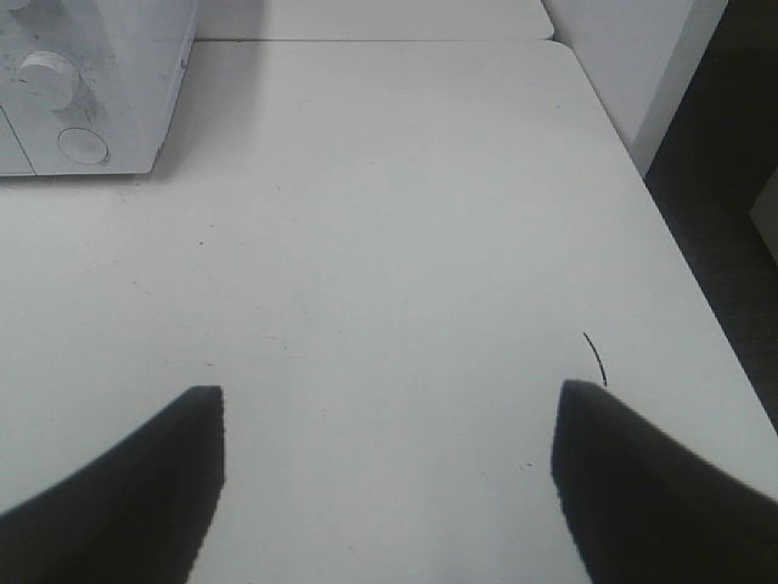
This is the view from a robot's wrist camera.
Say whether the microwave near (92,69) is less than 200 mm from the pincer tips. No
